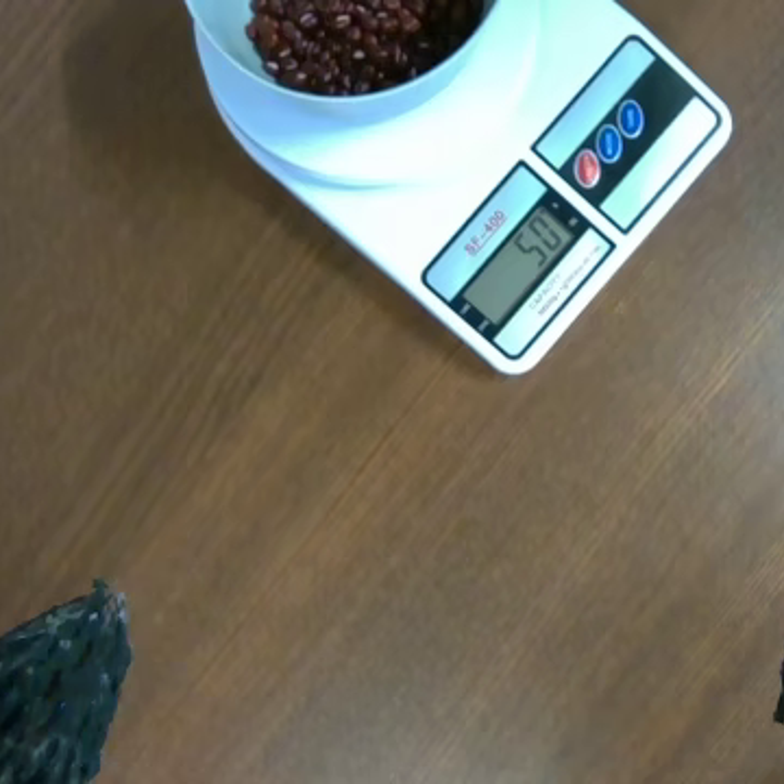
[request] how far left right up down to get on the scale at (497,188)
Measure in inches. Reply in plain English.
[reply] You'd go 0.5 in to the right and 0.7 in up.
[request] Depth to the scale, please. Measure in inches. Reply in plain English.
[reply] It's about 11.9 in away.
